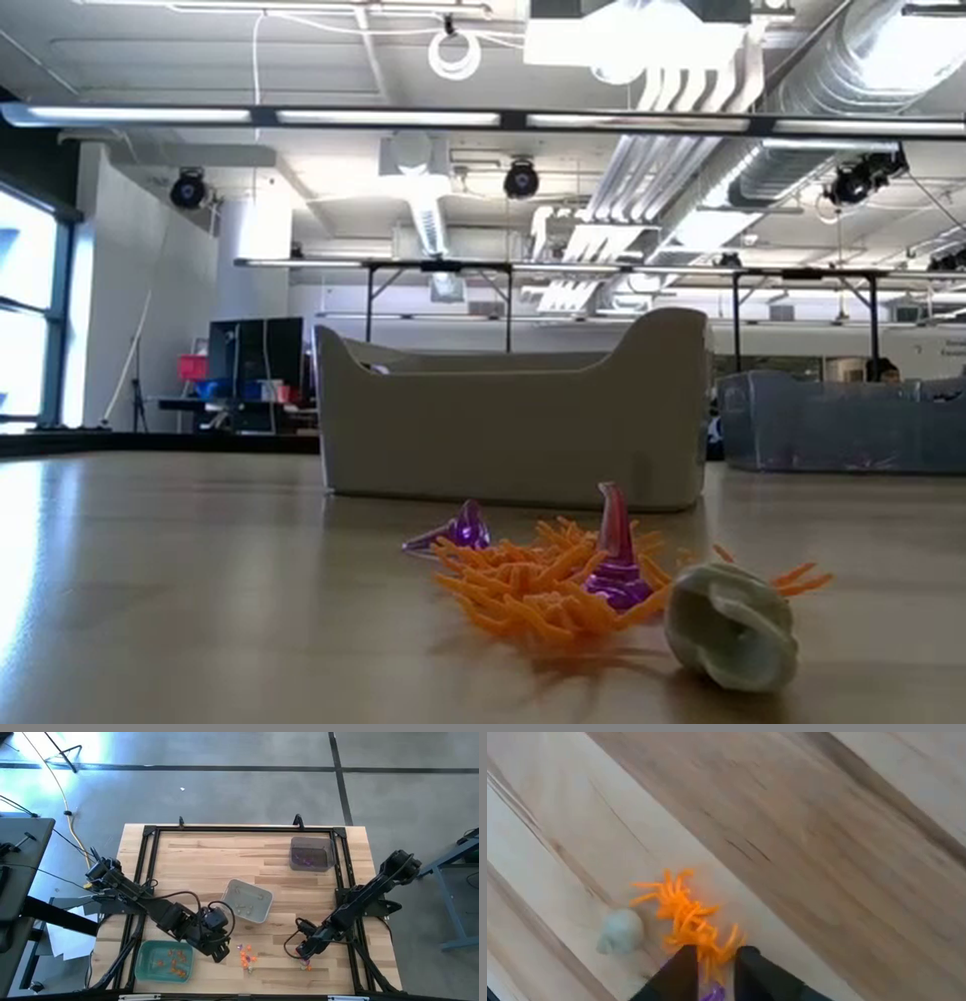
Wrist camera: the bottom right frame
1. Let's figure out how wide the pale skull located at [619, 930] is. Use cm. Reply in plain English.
It's about 1.7 centimetres across.
